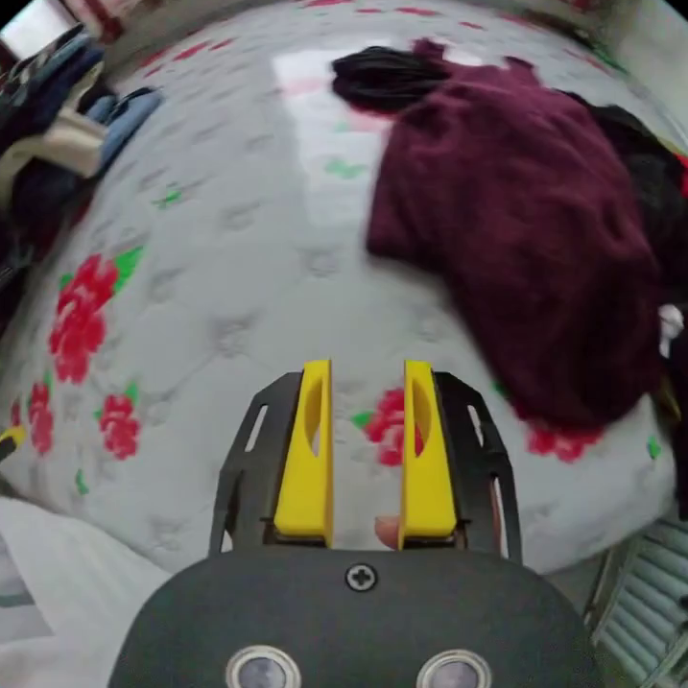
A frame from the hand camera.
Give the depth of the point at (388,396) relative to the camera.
9.7 inches
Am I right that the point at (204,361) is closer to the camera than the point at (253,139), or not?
yep
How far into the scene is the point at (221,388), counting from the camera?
10.3 inches
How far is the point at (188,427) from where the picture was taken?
10.1 inches
